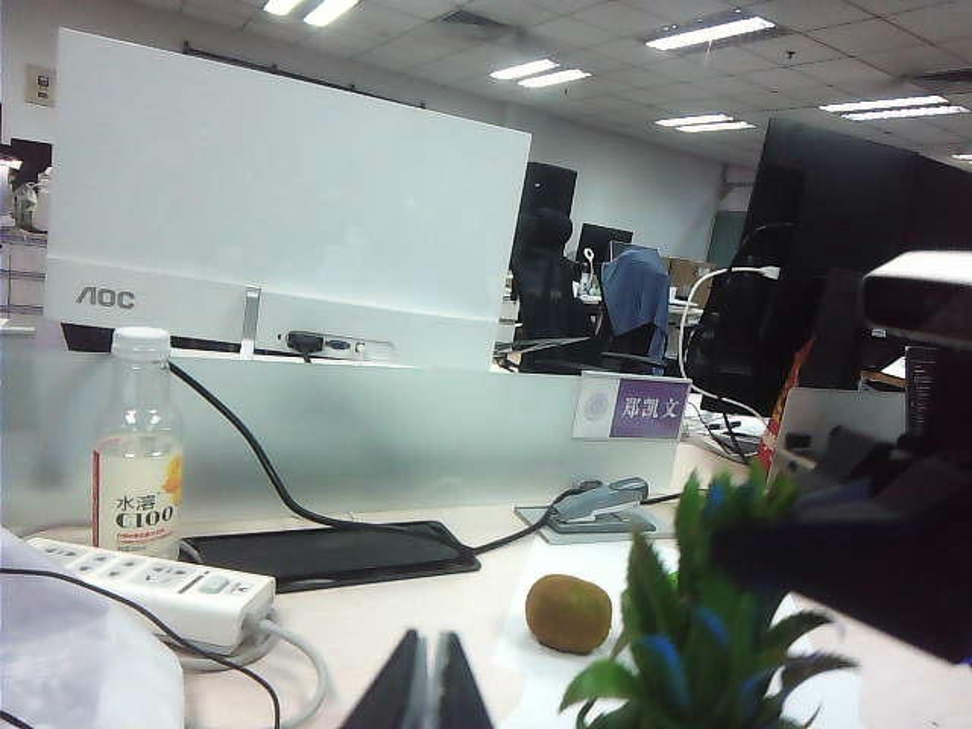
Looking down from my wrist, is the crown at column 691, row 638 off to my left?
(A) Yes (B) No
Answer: (B)
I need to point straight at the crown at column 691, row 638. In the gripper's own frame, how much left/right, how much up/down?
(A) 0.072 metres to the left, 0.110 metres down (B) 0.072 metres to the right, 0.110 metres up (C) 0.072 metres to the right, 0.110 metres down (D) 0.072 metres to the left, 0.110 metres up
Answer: (C)
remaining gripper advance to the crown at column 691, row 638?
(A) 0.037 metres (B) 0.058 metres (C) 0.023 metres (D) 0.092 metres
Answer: (D)
